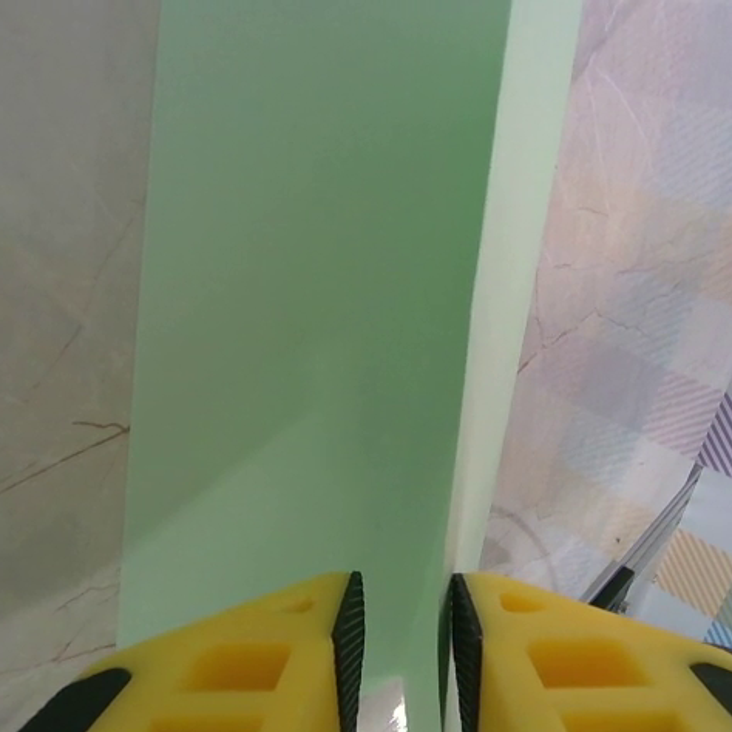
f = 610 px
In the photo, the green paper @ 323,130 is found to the left of the gripper.
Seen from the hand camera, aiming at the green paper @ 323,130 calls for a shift up.
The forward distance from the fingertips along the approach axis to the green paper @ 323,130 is 0.03 meters.
